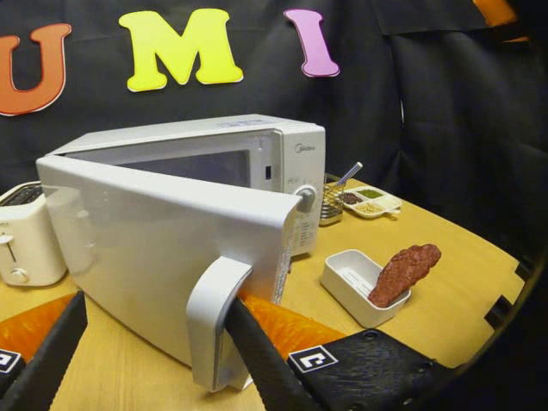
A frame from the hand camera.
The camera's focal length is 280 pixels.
point 211,314/the microwave door at 165,248 farther from lens	the microwave door at 165,248
proximity winner point 169,300 vs point 346,327	point 169,300
point 50,272 z distance from camera	314mm
point 180,135 observed depth	324mm
